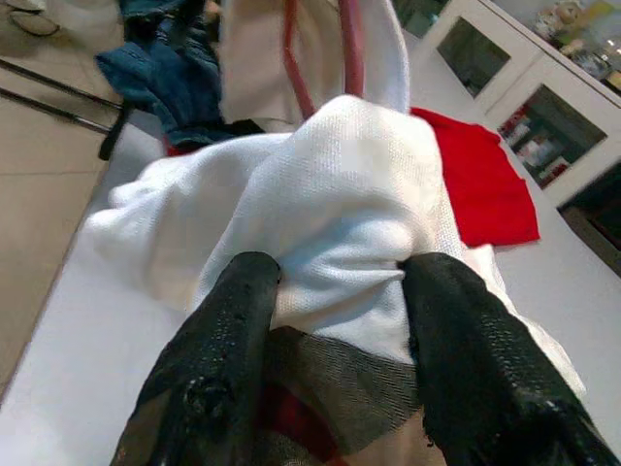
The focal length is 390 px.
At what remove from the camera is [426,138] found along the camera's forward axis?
0.10 m

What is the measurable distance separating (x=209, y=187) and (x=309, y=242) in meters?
0.04

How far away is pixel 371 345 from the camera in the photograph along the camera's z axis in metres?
0.09

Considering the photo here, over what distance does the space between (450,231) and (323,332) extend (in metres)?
0.04

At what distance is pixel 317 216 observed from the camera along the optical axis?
9.2cm

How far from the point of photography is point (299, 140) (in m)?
0.09

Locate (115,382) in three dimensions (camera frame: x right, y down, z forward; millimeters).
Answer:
(-98, 79, 198)

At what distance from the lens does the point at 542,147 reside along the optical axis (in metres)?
1.18

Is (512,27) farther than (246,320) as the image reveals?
Yes

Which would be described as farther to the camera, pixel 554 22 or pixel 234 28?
pixel 554 22

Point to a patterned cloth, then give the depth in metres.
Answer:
(320, 380), 0.099 metres

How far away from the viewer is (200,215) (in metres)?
0.12

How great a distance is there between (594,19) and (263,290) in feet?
5.24

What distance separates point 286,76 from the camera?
177 mm

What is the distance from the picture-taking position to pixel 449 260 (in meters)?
0.09

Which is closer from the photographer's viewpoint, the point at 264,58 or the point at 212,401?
the point at 212,401

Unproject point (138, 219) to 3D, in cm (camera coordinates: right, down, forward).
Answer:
(-5.4, -0.2, 12.2)
